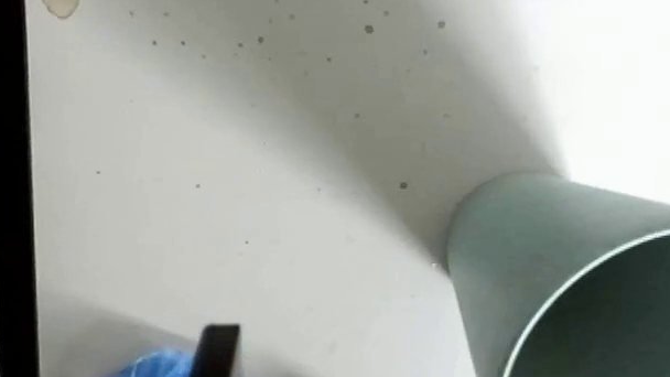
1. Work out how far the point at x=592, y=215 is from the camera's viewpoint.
about 217 mm
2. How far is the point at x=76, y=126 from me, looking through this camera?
about 291 mm
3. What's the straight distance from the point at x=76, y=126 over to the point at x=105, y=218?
about 35 mm
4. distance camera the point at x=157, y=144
about 295 mm
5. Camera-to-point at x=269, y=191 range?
about 303 mm
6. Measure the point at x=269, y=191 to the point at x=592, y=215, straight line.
about 126 mm
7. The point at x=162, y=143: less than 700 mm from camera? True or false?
true
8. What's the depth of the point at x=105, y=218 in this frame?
about 300 mm
